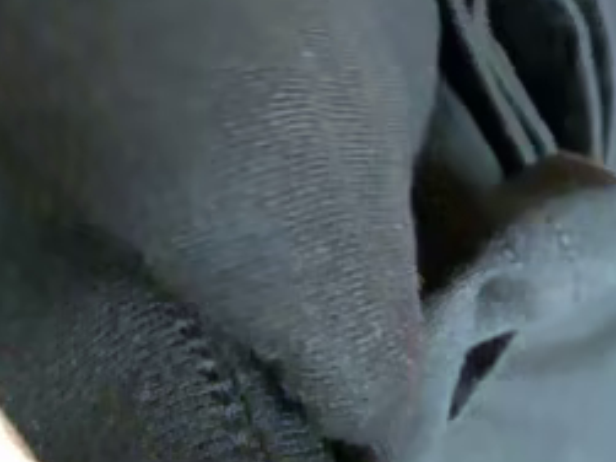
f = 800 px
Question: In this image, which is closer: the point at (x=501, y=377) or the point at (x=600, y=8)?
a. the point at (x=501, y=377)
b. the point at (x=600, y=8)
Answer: b

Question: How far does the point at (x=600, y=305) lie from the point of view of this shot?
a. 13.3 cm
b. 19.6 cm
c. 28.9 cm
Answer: c

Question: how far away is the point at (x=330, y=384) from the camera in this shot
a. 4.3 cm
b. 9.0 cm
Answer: b

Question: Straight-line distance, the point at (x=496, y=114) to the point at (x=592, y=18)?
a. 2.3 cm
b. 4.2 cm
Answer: b

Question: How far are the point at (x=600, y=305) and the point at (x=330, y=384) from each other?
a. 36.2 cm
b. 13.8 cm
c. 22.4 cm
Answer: c

